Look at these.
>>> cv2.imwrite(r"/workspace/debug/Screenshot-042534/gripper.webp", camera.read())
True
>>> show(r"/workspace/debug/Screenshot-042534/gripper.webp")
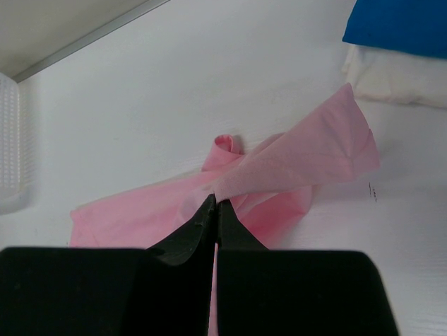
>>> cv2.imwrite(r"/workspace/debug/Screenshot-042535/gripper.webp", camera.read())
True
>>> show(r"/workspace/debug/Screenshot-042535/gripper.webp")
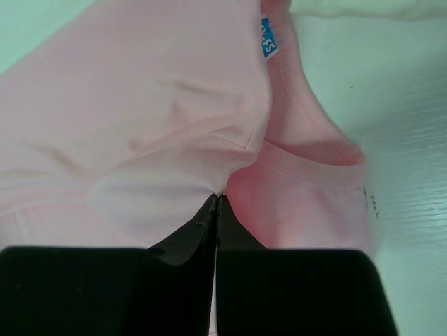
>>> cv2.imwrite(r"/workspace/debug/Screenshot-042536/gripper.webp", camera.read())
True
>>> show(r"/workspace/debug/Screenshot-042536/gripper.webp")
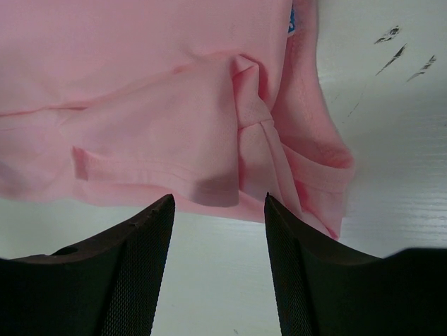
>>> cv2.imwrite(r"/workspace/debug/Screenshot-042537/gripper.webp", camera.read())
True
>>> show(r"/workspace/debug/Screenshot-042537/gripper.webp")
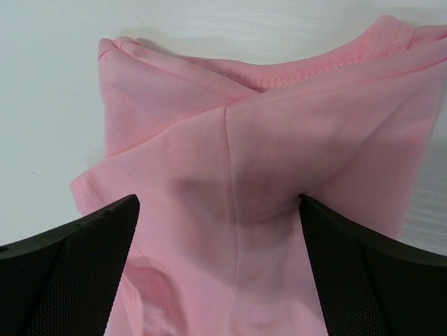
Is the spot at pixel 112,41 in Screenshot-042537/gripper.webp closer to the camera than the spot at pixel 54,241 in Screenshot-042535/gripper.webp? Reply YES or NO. YES
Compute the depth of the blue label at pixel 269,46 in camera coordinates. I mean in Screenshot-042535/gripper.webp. about 15.3 centimeters
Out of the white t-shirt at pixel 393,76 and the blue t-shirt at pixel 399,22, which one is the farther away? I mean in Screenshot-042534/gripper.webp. the white t-shirt
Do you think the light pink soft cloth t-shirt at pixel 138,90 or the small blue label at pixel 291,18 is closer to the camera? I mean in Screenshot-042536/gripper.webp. the small blue label
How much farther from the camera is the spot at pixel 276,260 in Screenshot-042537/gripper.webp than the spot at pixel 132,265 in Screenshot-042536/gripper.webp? 6.5 centimeters
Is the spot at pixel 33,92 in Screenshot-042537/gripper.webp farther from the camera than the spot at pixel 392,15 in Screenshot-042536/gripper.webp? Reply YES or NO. YES
